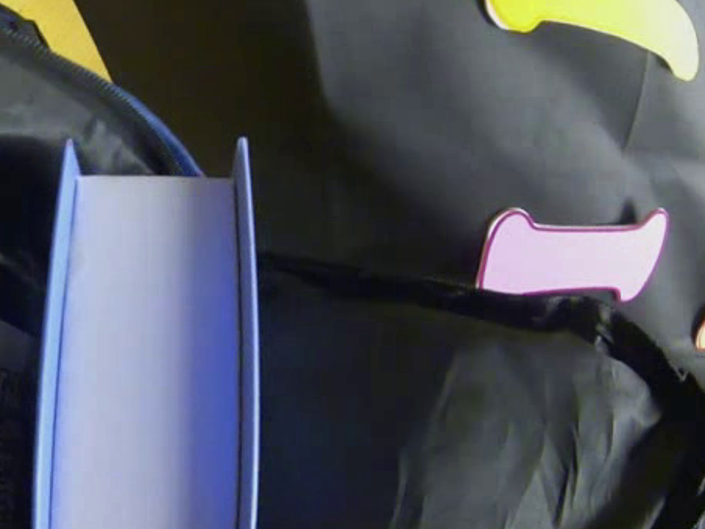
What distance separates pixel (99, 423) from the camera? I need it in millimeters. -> 80 millimeters
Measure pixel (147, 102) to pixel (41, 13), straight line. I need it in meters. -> 0.158 meters
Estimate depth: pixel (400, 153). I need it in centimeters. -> 47.3 centimeters
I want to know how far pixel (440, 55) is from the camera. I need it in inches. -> 15.6 inches
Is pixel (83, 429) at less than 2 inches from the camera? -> no
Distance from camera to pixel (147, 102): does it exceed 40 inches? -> no
